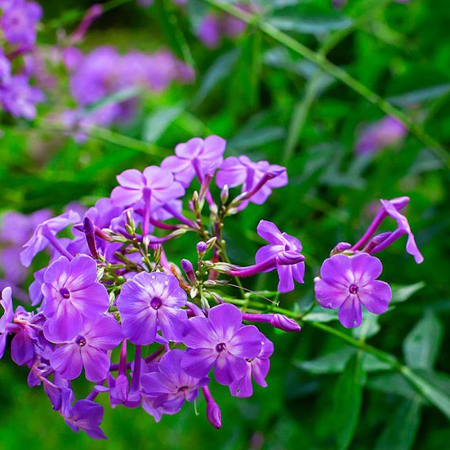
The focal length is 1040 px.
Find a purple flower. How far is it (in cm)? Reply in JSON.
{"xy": [71, 297], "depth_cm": 29.4}
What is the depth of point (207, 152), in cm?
35.5
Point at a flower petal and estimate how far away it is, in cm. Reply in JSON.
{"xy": [375, 296], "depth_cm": 30.7}
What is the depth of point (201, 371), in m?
0.30
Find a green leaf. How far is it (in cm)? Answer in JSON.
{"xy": [348, 401], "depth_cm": 38.3}
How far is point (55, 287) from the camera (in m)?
0.30
